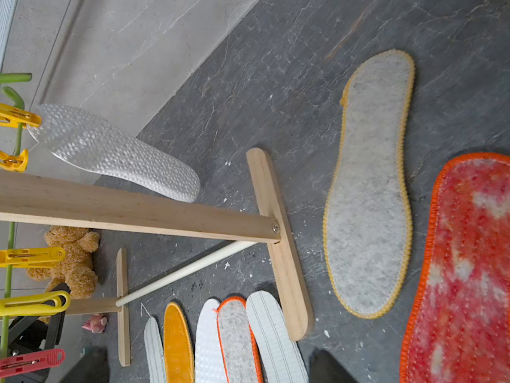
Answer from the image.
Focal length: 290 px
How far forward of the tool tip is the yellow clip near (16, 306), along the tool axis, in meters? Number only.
0.116

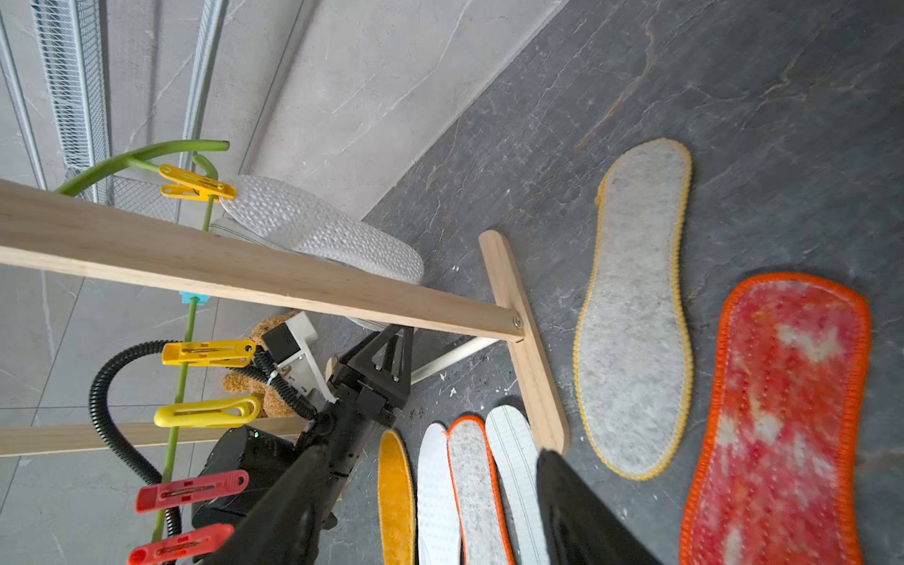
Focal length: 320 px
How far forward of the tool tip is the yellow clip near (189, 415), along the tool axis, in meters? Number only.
0.079

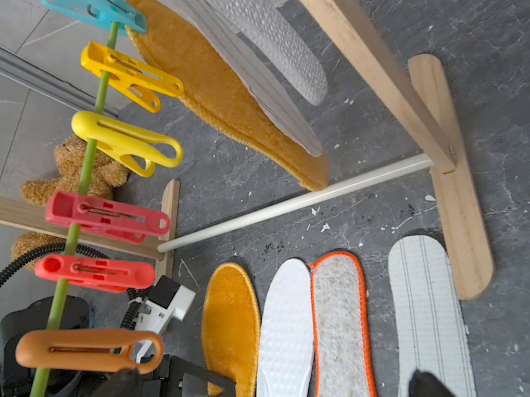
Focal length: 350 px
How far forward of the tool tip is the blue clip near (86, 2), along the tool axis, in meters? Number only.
0.162

